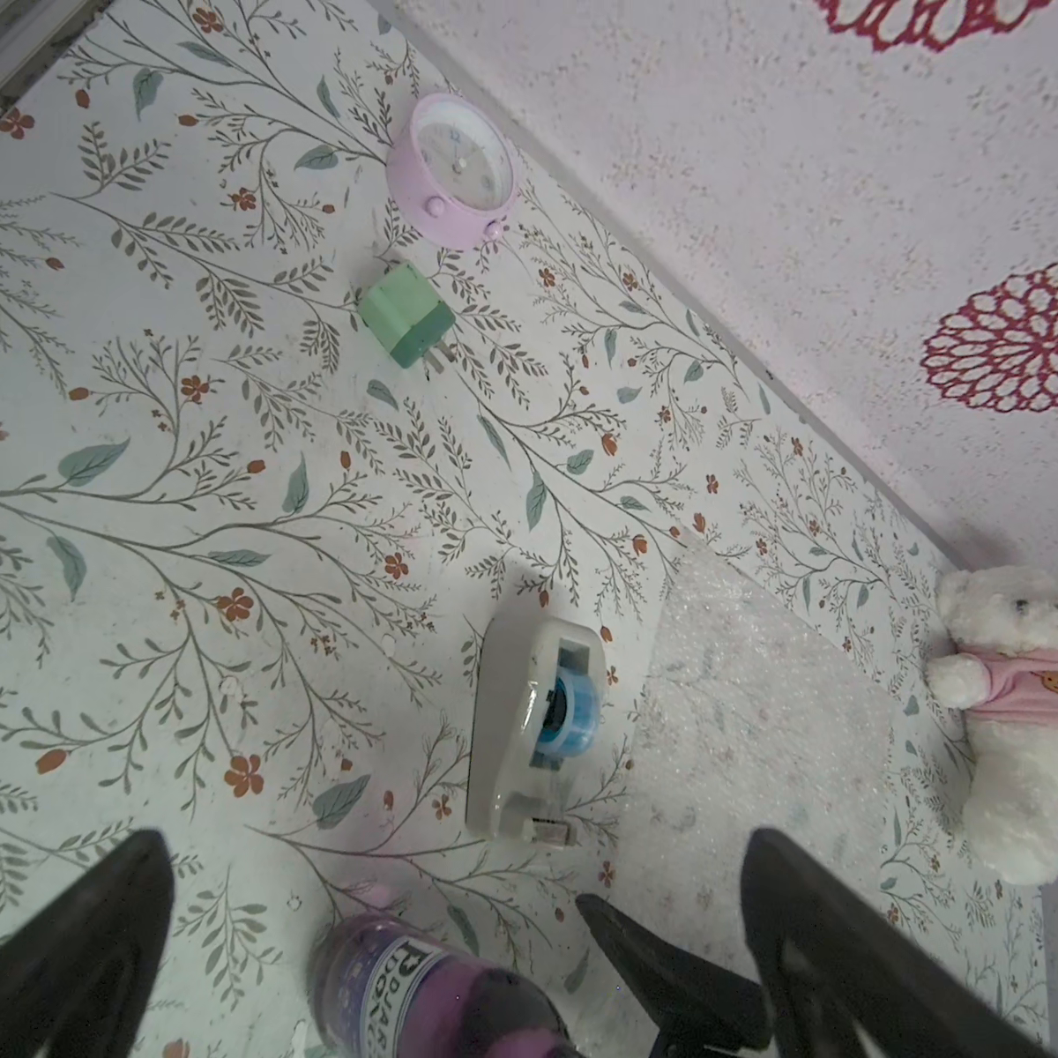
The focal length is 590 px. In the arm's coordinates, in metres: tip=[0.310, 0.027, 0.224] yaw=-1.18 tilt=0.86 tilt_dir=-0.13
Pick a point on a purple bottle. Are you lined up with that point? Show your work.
Purple bottle: pixel (409, 997)
Where the gripper would land, going straight down: (237, 746)
Error right in the image ≈ 0.051 m
Error up in the image ≈ -0.076 m
Image right, in the arm's axes = (cos(yaw), sin(yaw)) = (cos(-1.18), sin(-1.18)) = (0.381, -0.925)
Image up, in the arm's axes = (-sin(yaw), cos(yaw)) = (0.925, 0.381)
Move = error right × image right + error up × image up = 0.051 × (0.381, -0.925) + (-0.076) × (0.925, 0.381) = (-0.051, -0.076) m
Target = tip + move = (0.310, 0.027) + (-0.051, -0.076) = (0.259, -0.049) m
Length of the move = √((-0.051)² + (-0.076)²) = 0.092 m
Lined up (within 0.02 m)? 0.092 ≥ 0.02, so no
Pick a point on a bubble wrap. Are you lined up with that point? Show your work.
Bubble wrap: pixel (762, 725)
Where the gripper would land, going straight down: (237, 746)
Error right in the image ≈ 0.380 m
Error up in the image ≈ -0.005 m (measured in the arm's xy plane; from this camera angle, the point appears above the landing spot)
Image right, in the arm's axes = (cos(yaw), sin(yaw)) = (cos(-1.18), sin(-1.18)) = (0.381, -0.925)
Image up, in the arm's axes = (-sin(yaw), cos(yaw)) = (0.925, 0.381)
Move = error right × image right + error up × image up = 0.380 × (0.381, -0.925) + (-0.005) × (0.925, 0.381) = (0.140, -0.353) m
Target = tip + move = (0.310, 0.027) + (0.140, -0.353) = (0.450, -0.326) m
Length of the move = √(0.140² + (-0.353)²) = 0.380 m
Lined up (within 0.02 m)? 0.380 ≥ 0.02, so no
